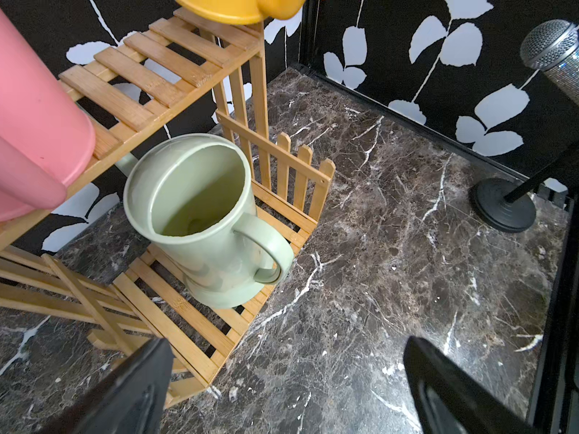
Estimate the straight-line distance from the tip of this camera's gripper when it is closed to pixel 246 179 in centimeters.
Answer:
15.4

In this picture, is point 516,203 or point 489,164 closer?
point 516,203

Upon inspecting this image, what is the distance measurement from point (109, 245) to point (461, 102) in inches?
30.84

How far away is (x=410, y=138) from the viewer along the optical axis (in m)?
0.569

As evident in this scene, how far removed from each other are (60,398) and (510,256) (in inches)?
28.87

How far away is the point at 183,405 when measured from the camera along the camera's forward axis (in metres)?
0.332

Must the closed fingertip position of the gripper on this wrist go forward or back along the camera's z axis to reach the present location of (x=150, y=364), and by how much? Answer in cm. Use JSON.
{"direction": "back", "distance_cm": 1.8}

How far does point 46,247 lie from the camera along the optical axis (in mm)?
411

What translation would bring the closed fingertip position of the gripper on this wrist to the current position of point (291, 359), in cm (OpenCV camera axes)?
(0.3, 14.7, 26.5)

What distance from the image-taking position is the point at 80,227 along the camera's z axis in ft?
1.448

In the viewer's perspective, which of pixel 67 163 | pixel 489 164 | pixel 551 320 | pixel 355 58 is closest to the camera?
pixel 67 163

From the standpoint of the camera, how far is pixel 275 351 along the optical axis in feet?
1.198

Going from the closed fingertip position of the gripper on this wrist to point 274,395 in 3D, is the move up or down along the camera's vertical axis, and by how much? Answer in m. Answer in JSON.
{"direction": "down", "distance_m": 0.182}

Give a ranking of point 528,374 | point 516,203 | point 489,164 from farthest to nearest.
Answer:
point 489,164
point 516,203
point 528,374

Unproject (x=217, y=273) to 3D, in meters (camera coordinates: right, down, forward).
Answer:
(-0.081, 0.059, 0.272)

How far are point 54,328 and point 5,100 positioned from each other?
40.0 cm

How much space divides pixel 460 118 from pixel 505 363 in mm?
481

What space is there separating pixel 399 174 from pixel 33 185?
0.546 metres

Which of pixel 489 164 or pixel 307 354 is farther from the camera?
pixel 489 164

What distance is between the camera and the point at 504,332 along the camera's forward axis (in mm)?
387

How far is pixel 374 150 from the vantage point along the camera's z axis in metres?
0.547

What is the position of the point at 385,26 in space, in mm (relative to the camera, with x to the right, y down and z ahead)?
(218, -404, 542)

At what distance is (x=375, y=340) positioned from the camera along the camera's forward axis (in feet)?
1.235

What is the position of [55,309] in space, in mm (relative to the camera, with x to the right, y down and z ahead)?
(-194, 71, 200)

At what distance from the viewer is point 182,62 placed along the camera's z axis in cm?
21.4

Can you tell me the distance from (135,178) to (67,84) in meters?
0.089

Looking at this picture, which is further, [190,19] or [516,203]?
[516,203]
